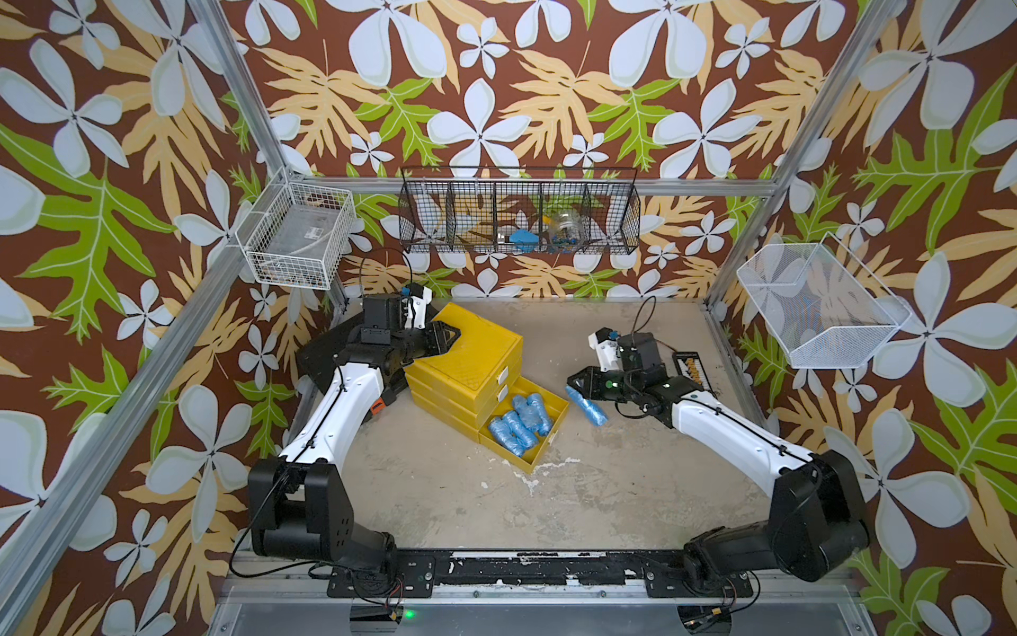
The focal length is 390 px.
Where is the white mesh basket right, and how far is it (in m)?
(793, 285), 0.913 m
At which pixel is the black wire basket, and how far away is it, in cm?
(472, 209), 98.2 cm
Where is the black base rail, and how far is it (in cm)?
(590, 574), 76.6 cm
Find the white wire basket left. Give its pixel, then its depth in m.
(293, 232), 0.871 m
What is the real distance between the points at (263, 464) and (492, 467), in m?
0.545
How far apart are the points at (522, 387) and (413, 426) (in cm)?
29.1
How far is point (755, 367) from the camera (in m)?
1.072
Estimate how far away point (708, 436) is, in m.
0.556
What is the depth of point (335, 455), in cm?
46.1
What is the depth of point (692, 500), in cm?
85.1
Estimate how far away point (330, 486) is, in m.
0.426
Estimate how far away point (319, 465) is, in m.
0.436
